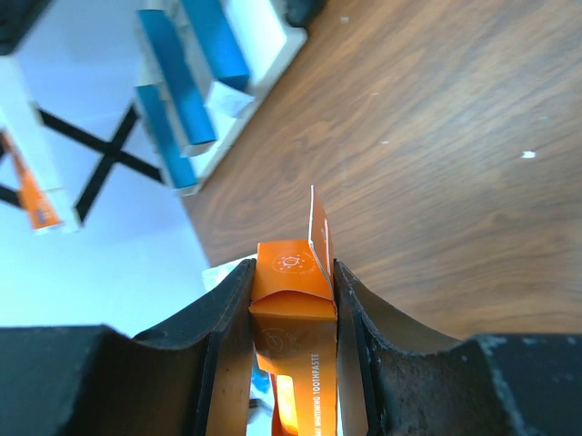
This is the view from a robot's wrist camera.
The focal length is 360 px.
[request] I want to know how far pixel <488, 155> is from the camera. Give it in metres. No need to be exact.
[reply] 0.22 metres
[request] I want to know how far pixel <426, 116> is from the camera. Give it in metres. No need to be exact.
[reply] 0.24 metres
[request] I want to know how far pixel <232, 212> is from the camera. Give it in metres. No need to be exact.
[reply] 0.59 metres
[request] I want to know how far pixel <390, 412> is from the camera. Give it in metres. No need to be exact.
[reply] 0.06 metres
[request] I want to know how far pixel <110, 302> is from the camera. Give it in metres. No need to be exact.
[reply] 0.76 metres
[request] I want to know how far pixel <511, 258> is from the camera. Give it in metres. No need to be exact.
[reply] 0.23 metres
